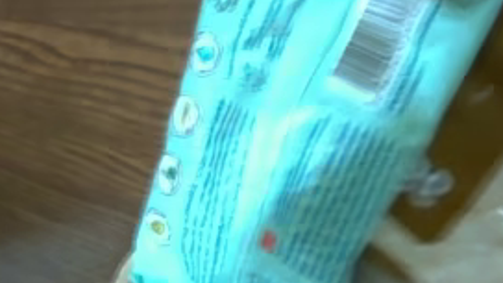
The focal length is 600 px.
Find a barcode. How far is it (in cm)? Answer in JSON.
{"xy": [365, 69], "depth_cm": 14.9}
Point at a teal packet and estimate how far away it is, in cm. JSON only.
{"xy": [341, 36], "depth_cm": 15.1}
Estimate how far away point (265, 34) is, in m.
0.161
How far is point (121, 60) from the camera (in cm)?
24.7
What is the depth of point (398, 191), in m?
0.162
